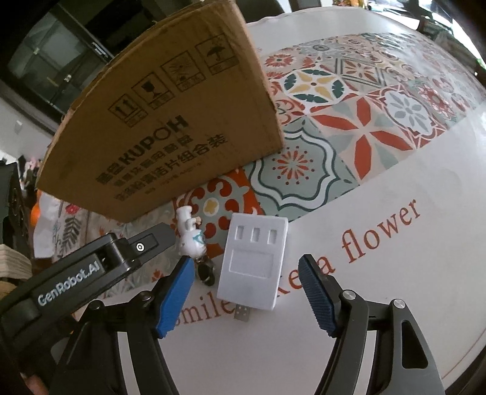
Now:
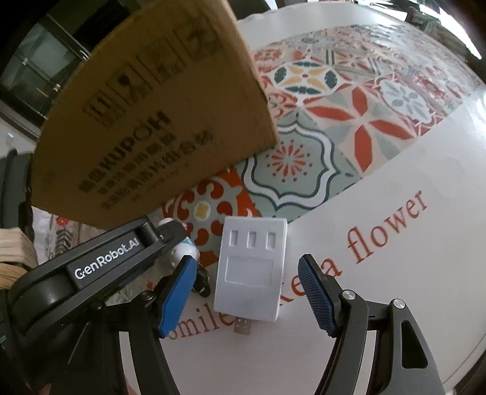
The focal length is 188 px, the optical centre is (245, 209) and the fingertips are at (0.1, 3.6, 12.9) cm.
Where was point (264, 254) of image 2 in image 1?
[266, 249]
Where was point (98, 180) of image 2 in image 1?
[116, 173]
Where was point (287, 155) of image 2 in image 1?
[292, 160]
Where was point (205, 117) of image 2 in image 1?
[220, 122]
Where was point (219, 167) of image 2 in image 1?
[229, 168]
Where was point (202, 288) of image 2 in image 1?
[207, 277]
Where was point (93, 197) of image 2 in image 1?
[108, 189]
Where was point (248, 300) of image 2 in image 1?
[249, 290]
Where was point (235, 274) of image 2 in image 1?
[238, 265]
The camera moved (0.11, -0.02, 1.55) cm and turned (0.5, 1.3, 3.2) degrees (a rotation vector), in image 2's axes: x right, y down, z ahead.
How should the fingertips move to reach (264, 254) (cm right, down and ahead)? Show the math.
Match in image 1: (266, 249)
Lens distortion: small
Corrected for the turn = (266, 249) rotated by (-0.5, -1.3, -3.2) degrees = (264, 250)
Shift in y = 250 − 254 = -4 px, too small to triangulate
Depth ≈ 12.6 cm
Right of the camera = (x − centre x) × depth ÷ focal length = (264 − 245) × 12.6 ÷ 188 = 1.3 cm
Down from the camera = (y − centre y) × depth ÷ focal length = (254 − 209) × 12.6 ÷ 188 = 3.0 cm
From the fingertips = (right, down, depth) − fingertips = (1.3, 3.0, 12.6) − (0.1, 3.6, 12.9) = (1.2, -0.6, -0.3) cm
Is that point where the fingertips would close? yes
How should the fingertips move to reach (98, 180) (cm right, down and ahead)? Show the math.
Match in image 1: (116, 173)
Lens distortion: too large to triangulate
Depth ≈ 11.7 cm
Right of the camera ≈ -12.0 cm
Down from the camera ≈ -2.4 cm
From the fingertips = (right, down, depth) − fingertips = (-12.0, -2.4, 11.7) − (0.1, 3.6, 12.9) = (-12.1, -6.0, -1.2) cm
Is that point where the fingertips would close? no
